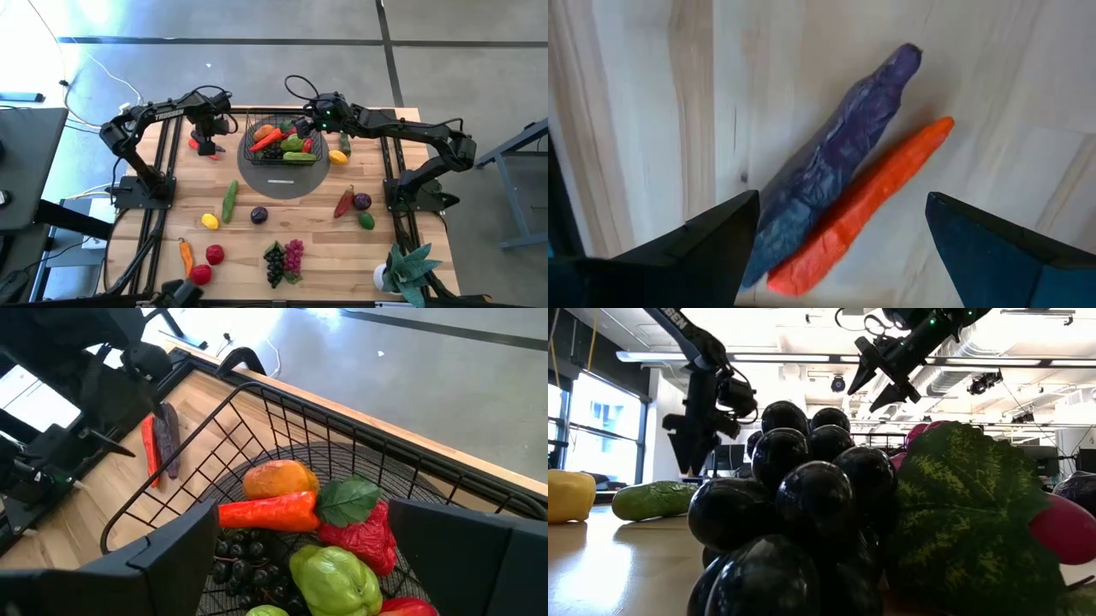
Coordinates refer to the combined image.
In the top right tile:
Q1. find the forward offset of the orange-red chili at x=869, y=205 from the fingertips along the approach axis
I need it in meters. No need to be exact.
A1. 0.04

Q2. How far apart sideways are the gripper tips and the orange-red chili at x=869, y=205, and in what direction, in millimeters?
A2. right by 15

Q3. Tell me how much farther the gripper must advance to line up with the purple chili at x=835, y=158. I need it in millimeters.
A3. 29

